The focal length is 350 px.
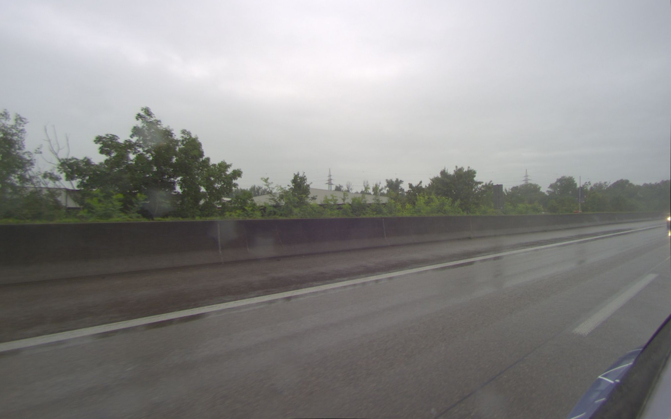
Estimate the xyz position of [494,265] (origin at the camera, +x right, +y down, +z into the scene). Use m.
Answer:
(4.23, 1.49, 8.98)

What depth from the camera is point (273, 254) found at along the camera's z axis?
10.2m

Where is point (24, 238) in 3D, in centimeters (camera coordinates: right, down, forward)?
(-606, 62, 685)

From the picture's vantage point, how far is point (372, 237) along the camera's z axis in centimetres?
1318

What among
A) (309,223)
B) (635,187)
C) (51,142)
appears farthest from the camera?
(51,142)

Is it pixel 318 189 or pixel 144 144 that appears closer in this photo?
pixel 144 144

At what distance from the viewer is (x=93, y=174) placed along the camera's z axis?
16.9 m

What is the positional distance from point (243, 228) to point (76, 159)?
36.9ft

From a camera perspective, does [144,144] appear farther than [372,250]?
Yes

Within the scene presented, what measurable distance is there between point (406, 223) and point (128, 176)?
13140mm

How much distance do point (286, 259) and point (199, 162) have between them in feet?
36.5

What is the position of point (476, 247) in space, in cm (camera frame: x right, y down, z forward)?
(557, 153, 1325)

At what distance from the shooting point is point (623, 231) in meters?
22.7

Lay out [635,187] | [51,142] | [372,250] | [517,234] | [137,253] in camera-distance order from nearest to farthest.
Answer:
[635,187] < [137,253] < [372,250] < [51,142] < [517,234]

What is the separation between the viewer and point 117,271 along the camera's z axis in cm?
767

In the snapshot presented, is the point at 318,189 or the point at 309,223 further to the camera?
the point at 318,189

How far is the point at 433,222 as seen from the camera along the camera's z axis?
15989 millimetres

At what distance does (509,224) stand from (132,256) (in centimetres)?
2015

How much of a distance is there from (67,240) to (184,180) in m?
13.5

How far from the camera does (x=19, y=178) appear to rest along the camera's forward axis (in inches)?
496

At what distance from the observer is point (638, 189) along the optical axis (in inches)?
74.8

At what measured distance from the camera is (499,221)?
19965 millimetres

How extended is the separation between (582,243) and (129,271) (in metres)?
16.6
